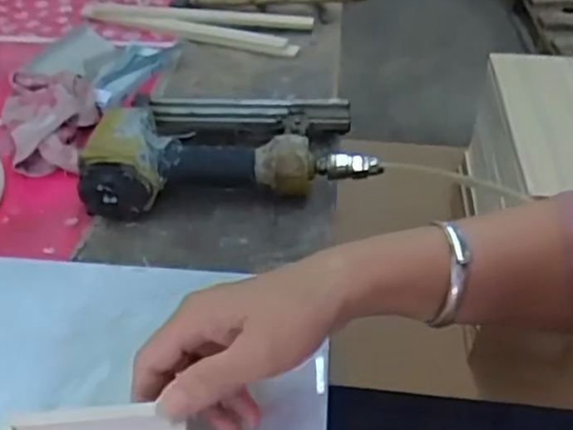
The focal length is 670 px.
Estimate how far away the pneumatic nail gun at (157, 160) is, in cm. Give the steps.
Edge pixels: (81, 201), (376, 160)
True size ≈ 27.3 cm
Apparent size = √((376 − 81)² + (201 − 160)²) = 298 px
Depth = focal length × true size ÷ apparent size = 670 × 27.3 ÷ 298 = 61.4 cm
